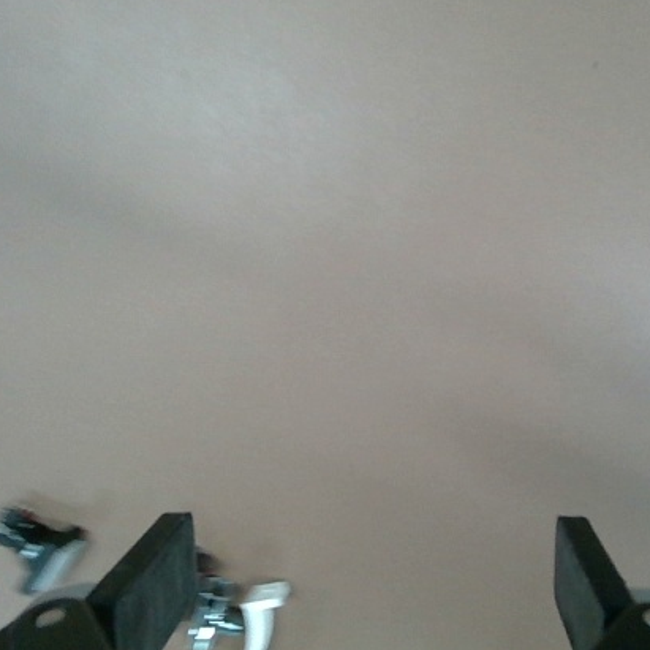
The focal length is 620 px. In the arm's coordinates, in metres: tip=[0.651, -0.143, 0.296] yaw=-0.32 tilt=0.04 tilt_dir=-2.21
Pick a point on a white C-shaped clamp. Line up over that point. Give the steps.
White C-shaped clamp: pixel (266, 597)
Spot straight below the gripper: (404, 351)
Offset right in the image ≈ -0.111 m
Offset up in the image ≈ -0.192 m
Image right, in the arm's axes = (cos(yaw), sin(yaw)) = (cos(-0.32), sin(-0.32)) = (0.949, -0.315)
Image up, in the arm's axes = (-sin(yaw), cos(yaw)) = (0.315, 0.949)
Move = offset right * image right + offset up * image up = -0.111 * (0.949, -0.315) + (-0.192) * (0.315, 0.949) = (-0.166, -0.147) m
New position = tip + move = (0.651, -0.143) + (-0.166, -0.147) = (0.485, -0.290) m
Distance to move = sqrt((-0.166)^2 + (-0.147)^2) = 0.222 m
Lined up before the move (within 0.02 m)? 0.222 >= 0.02, so no
